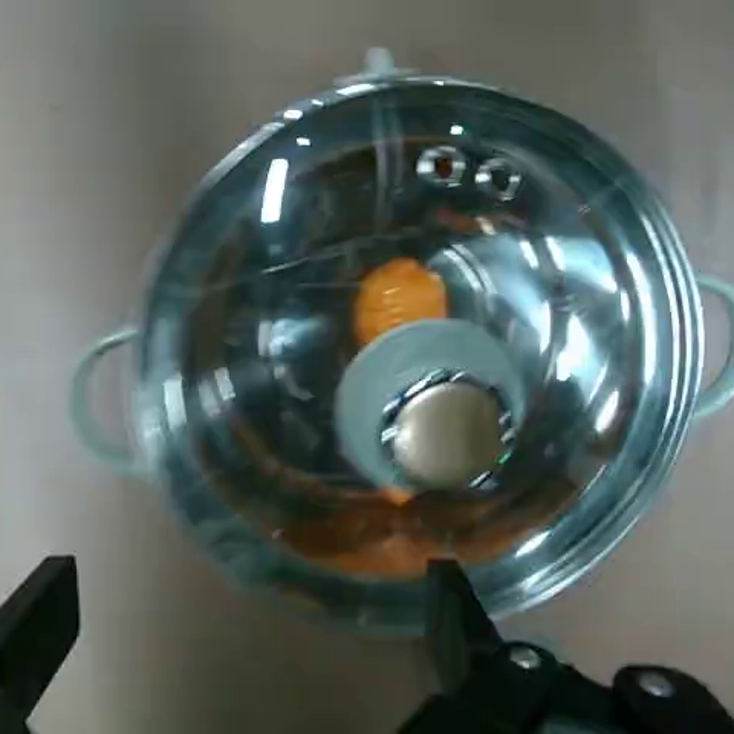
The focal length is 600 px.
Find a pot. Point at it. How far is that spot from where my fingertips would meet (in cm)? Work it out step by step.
Where the fingertips would meet: at (255, 568), depth ≈ 15.6 cm
Pot: at (415, 344), depth ≈ 20.8 cm
Forward = object depth − fingertip depth = 20.8 − 15.6 = 5.2 cm
Right of the fingertips ≈ 5.3 cm
Down from the fingertips ≈ -6.1 cm
Distance = √(forward² + right² + down²) = √(5.2² + 5.3² + (-6.1)²) = 9.6 cm
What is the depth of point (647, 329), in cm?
27.1
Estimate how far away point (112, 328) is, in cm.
37.8
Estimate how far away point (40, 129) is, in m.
0.347
